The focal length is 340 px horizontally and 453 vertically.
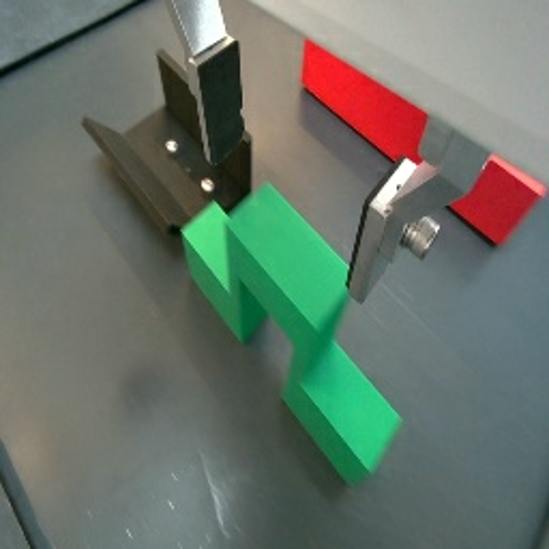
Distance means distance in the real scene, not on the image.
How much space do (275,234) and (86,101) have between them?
290 mm

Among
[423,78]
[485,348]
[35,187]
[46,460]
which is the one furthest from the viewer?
[35,187]

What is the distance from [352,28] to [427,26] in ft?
0.059

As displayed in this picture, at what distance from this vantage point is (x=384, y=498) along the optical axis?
21.1 centimetres

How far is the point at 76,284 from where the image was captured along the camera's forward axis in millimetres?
262

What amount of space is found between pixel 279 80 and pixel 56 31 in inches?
10.04

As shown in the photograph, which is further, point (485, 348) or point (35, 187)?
point (35, 187)

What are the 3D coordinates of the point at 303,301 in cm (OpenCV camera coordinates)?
(1.6, 0.9, 15.0)

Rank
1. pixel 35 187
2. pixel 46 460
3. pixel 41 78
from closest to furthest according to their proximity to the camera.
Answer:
pixel 46 460
pixel 35 187
pixel 41 78

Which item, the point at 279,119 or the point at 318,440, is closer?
the point at 318,440

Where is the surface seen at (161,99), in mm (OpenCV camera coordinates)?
(-112, -138, 351)

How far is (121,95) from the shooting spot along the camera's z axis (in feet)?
1.154

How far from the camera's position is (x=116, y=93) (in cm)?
35.2

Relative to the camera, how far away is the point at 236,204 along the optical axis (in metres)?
0.296

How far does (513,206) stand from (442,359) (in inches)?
4.31

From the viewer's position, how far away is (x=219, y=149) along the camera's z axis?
0.168m

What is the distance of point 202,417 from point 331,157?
0.215m

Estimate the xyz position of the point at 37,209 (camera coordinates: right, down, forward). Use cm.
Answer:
(-20.1, -4.3, 28.9)

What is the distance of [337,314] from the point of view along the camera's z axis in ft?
0.546

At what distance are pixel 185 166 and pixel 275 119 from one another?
103 mm

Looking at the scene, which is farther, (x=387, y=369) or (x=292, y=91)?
(x=292, y=91)

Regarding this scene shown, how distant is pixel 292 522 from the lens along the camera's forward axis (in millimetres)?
204

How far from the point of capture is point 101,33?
1.292 feet
